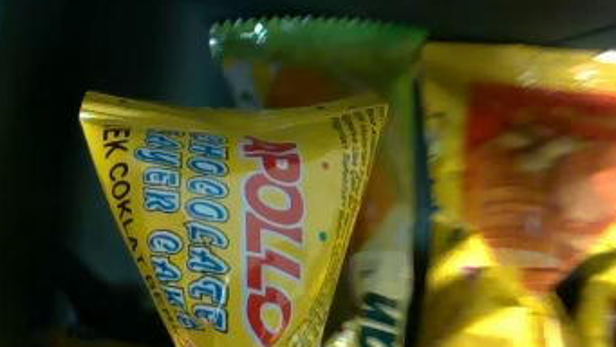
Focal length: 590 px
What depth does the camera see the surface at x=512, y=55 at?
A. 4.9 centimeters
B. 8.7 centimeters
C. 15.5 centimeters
C
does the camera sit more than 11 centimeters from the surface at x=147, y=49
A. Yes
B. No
A
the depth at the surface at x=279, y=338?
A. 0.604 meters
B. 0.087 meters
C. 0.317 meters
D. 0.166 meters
B
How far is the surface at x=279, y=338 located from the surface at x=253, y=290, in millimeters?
8 millimeters
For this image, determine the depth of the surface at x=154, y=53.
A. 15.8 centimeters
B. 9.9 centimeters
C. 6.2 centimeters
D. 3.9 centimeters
A
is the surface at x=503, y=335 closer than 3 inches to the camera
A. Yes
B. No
B
